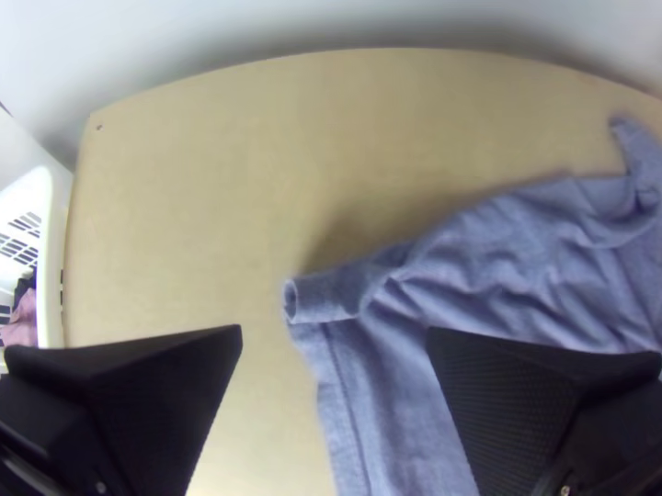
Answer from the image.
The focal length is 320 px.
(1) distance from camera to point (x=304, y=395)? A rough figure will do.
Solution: 18 cm.
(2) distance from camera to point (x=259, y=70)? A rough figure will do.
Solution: 25 cm.
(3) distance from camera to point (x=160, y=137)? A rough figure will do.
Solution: 23 cm.
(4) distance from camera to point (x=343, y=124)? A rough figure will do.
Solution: 23 cm.
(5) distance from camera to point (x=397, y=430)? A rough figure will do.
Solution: 18 cm.
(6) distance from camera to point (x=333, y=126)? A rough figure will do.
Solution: 23 cm.
